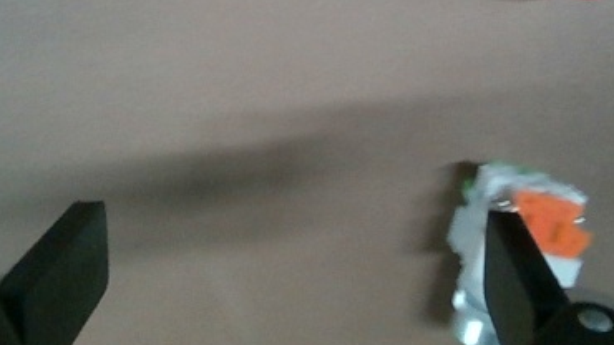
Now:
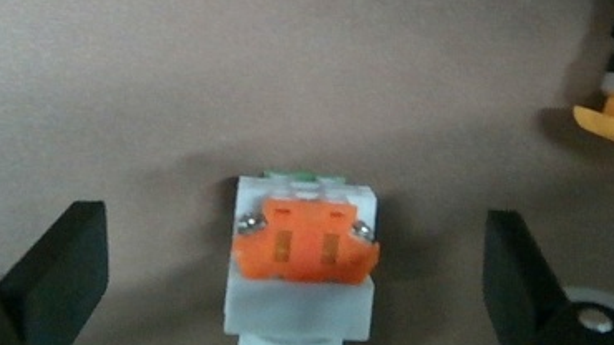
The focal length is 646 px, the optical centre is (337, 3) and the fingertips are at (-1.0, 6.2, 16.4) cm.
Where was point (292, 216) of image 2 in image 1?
[535, 205]
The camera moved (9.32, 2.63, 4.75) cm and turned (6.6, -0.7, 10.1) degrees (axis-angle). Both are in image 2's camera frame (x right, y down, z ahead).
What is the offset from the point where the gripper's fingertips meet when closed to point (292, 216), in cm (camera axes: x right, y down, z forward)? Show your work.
Match in image 1: (535, 205)
Lens distortion: small
Without the rotation = (535, 205) rotated by (-6.6, 0.7, -10.1) degrees = (593, 250)
Parallax in x = 593 - 292 = 301 px
Pixels from centre = 593 - 337 = 256 px
Depth = (focal length · move right - pixels from centre · move ahead) / parallax = (646 · 9.32 - 256 · 4.75) / 301 = (6020.72 - 1216) / 301 = 4804.72 / 301 = 16.0 cm
Right of the camera = (x - centre x) · depth / focal length = (292 - 337) · 16.0 / 646 = -1.1 cm
Down from the camera = (y - centre y) · depth / focal length = (216 - 3) · 16.0 / 646 = 5.3 cm
From the fingertips = (right, down, depth) - fingertips = (-1.1, 5.3, 16.0) - (-1.0, 6.2, 16.4) = (-0.1, -0.9, -0.4) cm
Between the fingers? maybe
